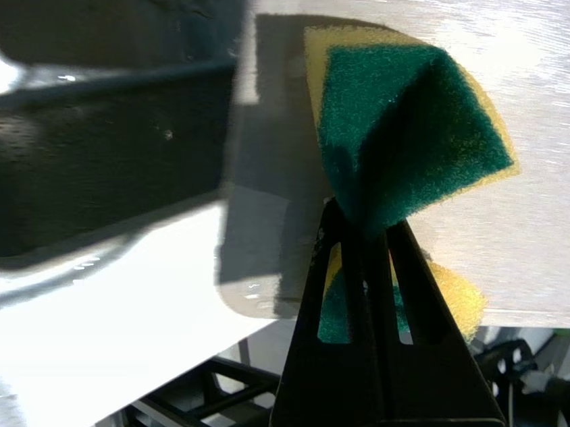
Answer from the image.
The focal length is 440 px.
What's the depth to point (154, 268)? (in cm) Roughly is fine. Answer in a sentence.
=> Measured from the camera, point (154, 268) is 21 centimeters away.
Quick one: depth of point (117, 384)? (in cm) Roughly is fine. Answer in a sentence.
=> The camera's distance to point (117, 384) comes out to 22 centimeters.
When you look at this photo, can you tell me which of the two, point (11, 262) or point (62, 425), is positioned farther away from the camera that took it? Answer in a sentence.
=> Ranking point (11, 262) and point (62, 425) by depth, the farther comes out as point (62, 425).
